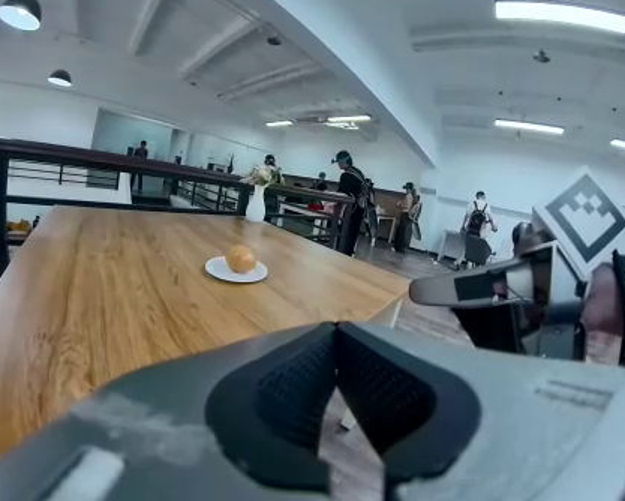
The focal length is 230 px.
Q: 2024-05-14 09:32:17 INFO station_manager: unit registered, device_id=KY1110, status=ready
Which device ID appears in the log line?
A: KY1110
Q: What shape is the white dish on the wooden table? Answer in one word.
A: Round
Q: Is the camera more than 2.2 metres away from point [219, 45]? Write 1 for yes and 0 for no.
A: 1
Q: What's the length of the vector from the food located at [240, 260] to point [507, 236]? Tell me briefly.
A: Estimated: 5.30 metres.
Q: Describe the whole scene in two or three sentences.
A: A wooden table with a round orange-brown item on a white plate and a white vase stands next to a dark railing. Behind it, several people are standing around a large, bright room with white walls and ceiling lights. Dark gripper fingers fill the bottom of the view, and another device with a black-and-white marker is on the right.
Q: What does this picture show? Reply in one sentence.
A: A gripper's view of a wooden table holding a small dish and a vase, with several people in a large room behind it.
Q: I want the one farther from the camera, the food located at [240, 260] or point [429, 56]. Answer in a sentence.
A: Point [429, 56] sits farther back.
Q: Need to know if point [507, 236] is further from the camera than point [218, 20]. Write 1 for yes and 0 for no.
A: 1
